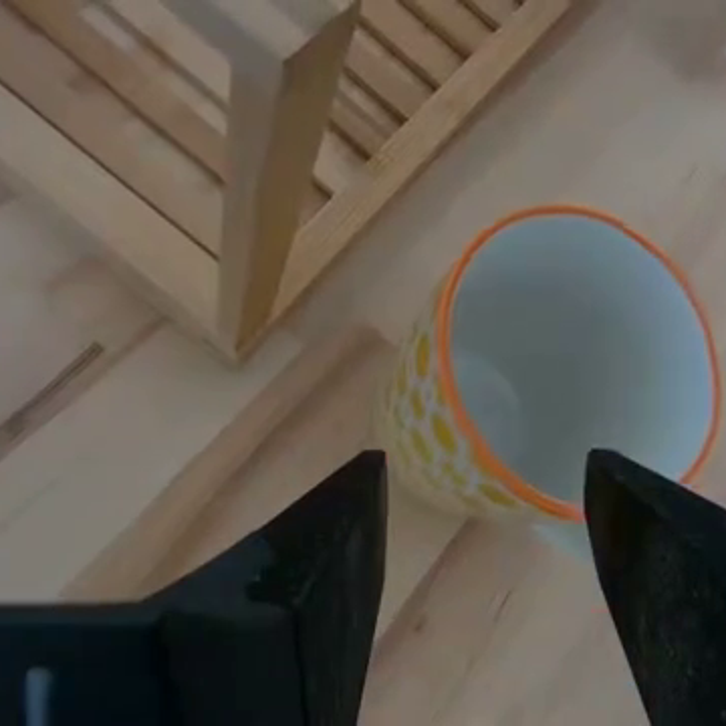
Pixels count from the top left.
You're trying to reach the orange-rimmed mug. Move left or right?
Right
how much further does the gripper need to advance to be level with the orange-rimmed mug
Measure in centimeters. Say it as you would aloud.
Fourteen centimetres
